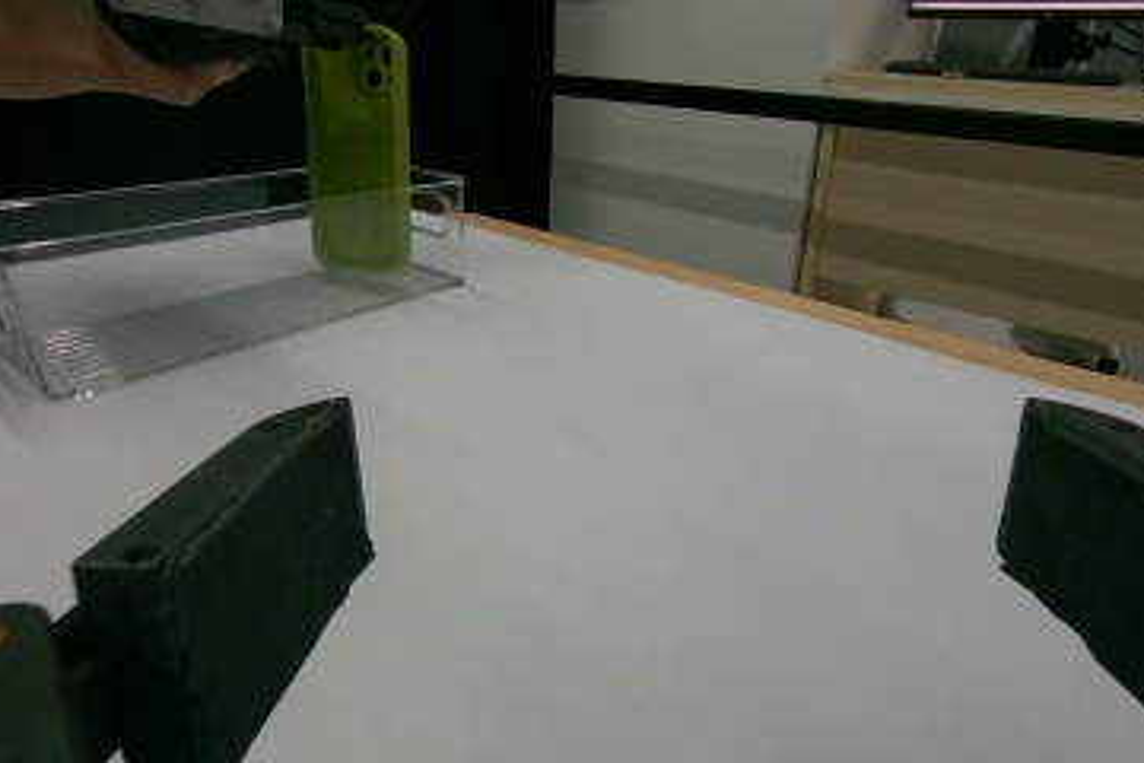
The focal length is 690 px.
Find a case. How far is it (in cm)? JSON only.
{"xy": [360, 151], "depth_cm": 45.6}
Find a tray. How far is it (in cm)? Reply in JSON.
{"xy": [150, 325], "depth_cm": 34.3}
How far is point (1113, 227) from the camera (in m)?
1.19
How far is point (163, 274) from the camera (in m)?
0.34
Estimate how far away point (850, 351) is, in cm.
41.2
